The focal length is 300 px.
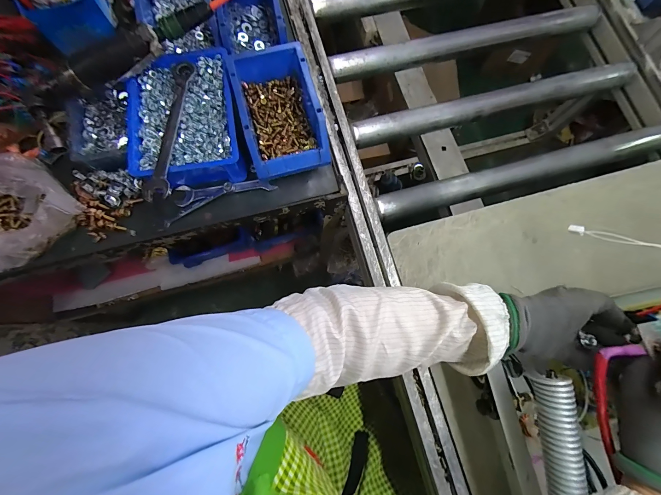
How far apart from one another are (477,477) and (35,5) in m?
0.879

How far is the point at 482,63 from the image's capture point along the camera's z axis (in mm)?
1286

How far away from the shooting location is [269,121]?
473 millimetres

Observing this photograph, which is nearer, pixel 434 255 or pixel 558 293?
pixel 558 293

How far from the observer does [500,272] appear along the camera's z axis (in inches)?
18.36

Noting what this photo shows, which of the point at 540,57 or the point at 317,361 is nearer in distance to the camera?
the point at 317,361

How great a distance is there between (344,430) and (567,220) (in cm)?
52.9

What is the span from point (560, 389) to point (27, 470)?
37.5cm

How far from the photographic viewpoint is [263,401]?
0.207m

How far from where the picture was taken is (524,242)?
18.61 inches

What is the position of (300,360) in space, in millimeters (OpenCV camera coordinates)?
(-25, 92, 242)

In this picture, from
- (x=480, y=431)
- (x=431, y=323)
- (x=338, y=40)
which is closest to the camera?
(x=431, y=323)

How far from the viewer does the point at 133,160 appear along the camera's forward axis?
40.4 centimetres

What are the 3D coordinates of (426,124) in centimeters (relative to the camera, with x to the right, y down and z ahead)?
(17.3, -22.3, 53.7)

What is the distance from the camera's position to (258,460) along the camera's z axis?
0.219 m

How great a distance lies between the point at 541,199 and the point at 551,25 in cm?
39.7

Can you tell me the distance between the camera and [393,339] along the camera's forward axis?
0.295 metres

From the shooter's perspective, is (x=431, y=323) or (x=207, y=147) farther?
(x=207, y=147)

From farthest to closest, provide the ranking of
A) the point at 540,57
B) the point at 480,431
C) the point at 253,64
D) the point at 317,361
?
the point at 540,57 > the point at 253,64 > the point at 480,431 > the point at 317,361

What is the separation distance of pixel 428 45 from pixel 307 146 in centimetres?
34.7

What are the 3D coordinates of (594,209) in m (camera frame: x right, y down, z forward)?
(0.430, -0.063, 0.486)

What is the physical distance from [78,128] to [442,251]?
1.859ft

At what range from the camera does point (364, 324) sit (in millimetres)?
289
